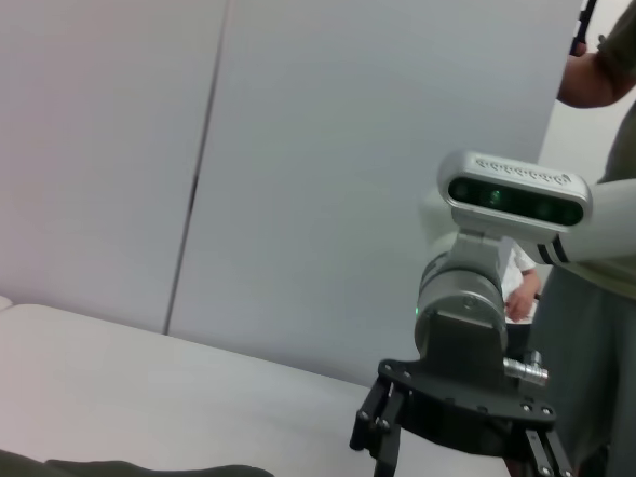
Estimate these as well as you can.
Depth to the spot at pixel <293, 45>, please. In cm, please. It's 75.2 cm away.
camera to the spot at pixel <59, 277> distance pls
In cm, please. 81.7 cm.
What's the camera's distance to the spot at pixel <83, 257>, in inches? Maybe 31.9 in.
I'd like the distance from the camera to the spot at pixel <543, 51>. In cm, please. It's 73.6 cm away.
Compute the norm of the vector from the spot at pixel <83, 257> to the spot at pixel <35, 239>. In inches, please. Straight line: 2.5 in.
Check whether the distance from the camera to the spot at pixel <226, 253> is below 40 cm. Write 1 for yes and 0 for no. 0
